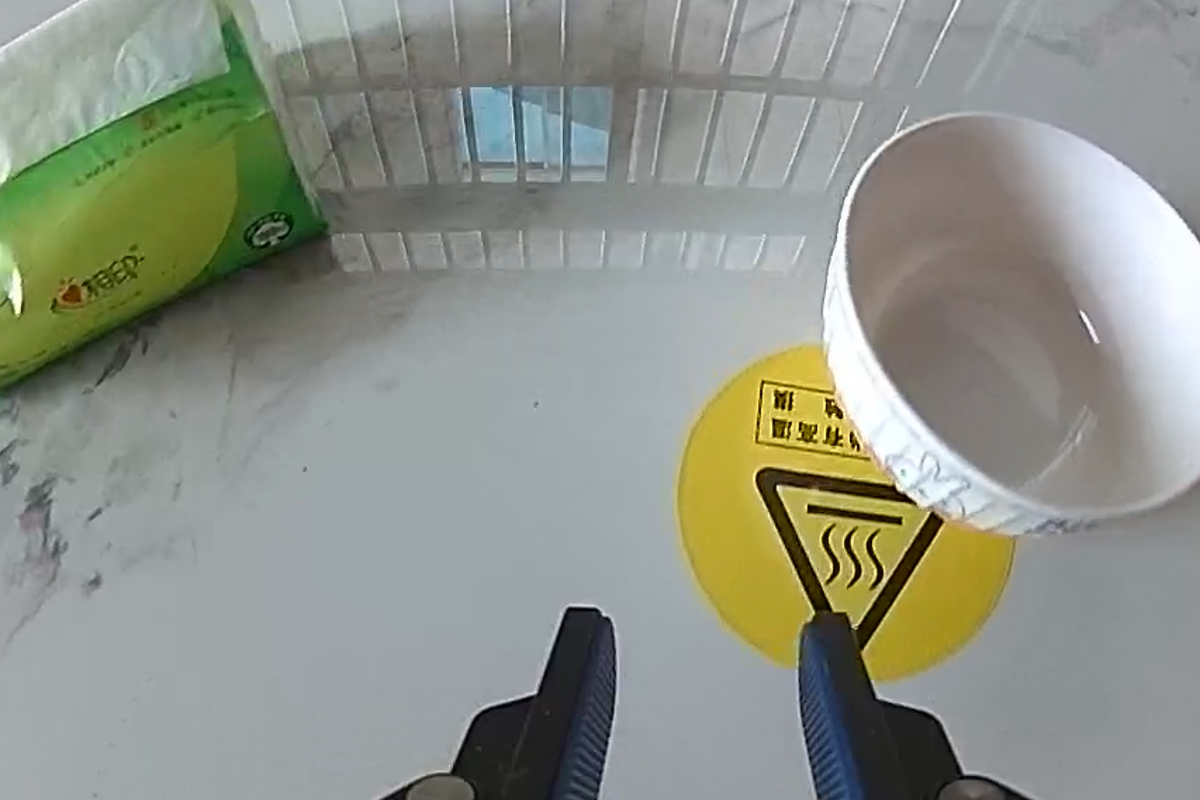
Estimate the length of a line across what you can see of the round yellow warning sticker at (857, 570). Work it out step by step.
Real size ≈ 9.6 cm
Edge pixels: (701, 413), (943, 657)
Apparent size = √((943 - 701)² + (657 - 413)²) = 344 px
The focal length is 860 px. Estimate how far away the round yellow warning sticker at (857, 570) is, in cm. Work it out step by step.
Distance = focal length · real size / apparent size = 860 · 9.6 / 344 = 24.0 cm
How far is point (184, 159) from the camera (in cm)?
18.9
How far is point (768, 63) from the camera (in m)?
0.301
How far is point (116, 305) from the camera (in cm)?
20.7
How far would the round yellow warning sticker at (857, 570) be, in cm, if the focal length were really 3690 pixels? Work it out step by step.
Distance = focal length · real size / apparent size = 3690 · 9.6 / 344 = 103.0 cm
